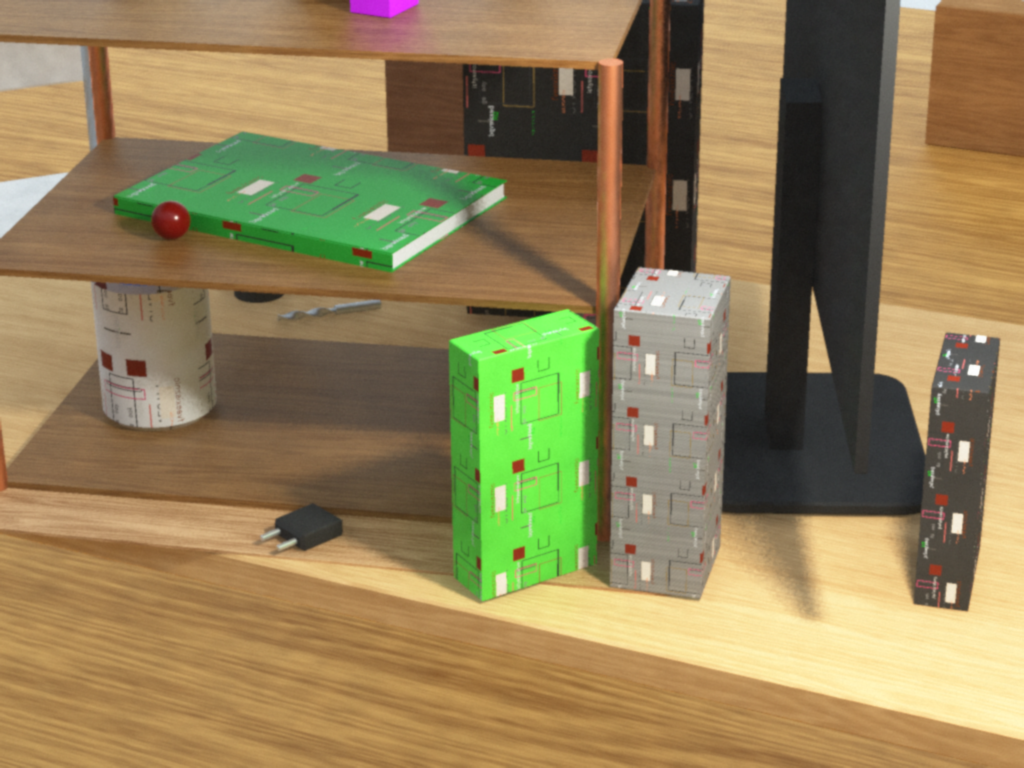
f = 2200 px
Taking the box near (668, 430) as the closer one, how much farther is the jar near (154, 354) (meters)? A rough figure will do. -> ~0.2 m
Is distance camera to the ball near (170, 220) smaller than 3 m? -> Yes
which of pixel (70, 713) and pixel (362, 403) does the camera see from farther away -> Pixel (70, 713)
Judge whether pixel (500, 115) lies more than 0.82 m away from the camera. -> Yes
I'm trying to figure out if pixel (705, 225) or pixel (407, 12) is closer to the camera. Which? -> Pixel (407, 12)
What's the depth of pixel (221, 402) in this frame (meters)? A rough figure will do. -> ~1.7 m
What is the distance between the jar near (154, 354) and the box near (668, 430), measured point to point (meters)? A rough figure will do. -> ~0.4 m
